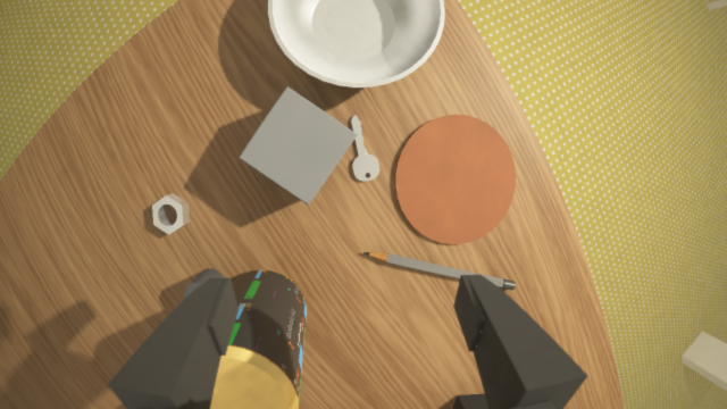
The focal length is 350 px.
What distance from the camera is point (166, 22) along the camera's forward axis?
0.226 m

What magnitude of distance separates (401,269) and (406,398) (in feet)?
0.427

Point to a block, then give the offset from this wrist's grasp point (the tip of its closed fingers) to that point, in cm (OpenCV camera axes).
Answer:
[298, 145], offset (-3.2, -6.5, 8.4)

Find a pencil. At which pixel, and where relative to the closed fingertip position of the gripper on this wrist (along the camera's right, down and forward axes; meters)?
(436, 268), offset (0.063, 0.019, 0.151)

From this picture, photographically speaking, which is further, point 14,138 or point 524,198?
point 14,138

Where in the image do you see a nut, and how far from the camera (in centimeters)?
[161, 214], 24.1 centimeters

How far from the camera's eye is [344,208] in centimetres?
26.3

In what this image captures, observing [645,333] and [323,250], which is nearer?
[323,250]

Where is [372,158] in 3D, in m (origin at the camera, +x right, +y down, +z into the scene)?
(0.006, -0.033, 0.257)

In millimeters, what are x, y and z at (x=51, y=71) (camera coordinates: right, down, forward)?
(-1242, -532, 953)

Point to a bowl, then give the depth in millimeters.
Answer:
(357,38), 242 millimeters

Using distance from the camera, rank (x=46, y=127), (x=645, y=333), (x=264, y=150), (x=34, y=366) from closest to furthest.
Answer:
(x=264, y=150) → (x=46, y=127) → (x=34, y=366) → (x=645, y=333)

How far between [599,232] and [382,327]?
142.5 cm

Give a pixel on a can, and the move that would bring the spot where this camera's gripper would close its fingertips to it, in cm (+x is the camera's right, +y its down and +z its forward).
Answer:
[264, 345], offset (-4.2, 3.8, 3.9)

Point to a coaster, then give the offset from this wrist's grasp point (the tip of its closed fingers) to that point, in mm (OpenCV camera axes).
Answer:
(454, 178), offset (76, -51, 146)

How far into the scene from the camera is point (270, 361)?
0.493 feet

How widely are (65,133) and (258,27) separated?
19.3cm

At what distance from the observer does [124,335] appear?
0.257 meters

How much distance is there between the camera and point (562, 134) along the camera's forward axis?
3.976 feet

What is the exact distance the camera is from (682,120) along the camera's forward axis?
1286 mm

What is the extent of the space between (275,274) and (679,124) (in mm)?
2046

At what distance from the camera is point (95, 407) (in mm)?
263

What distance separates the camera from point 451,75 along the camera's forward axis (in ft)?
0.845
